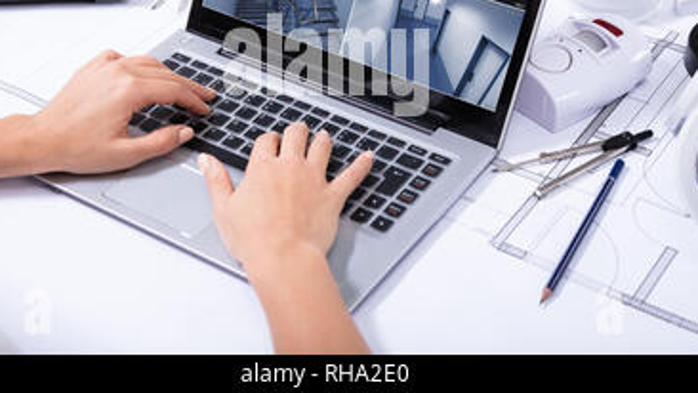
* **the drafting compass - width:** 2.3 cm
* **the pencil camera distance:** 105.1 cm
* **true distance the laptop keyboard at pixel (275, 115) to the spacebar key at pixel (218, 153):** 6.5 cm
